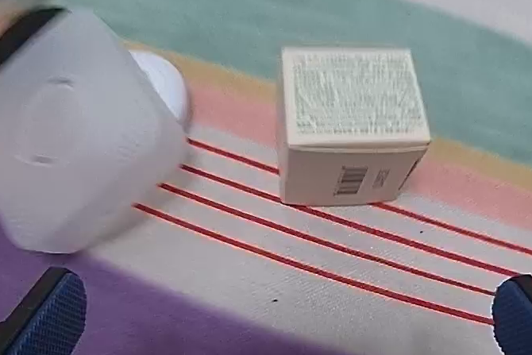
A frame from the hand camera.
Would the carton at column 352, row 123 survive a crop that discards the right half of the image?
no
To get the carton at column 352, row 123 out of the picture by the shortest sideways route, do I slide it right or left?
right
